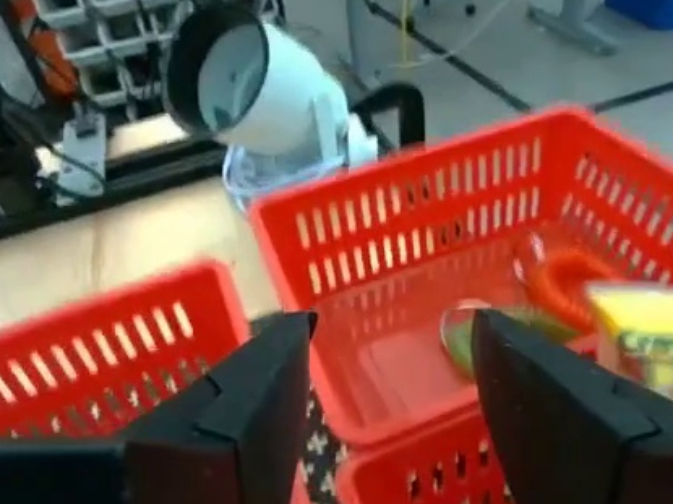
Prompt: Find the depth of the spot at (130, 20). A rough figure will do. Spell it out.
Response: Six feet.

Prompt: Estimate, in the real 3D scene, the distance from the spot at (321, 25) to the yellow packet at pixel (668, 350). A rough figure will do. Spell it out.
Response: Twelve feet.

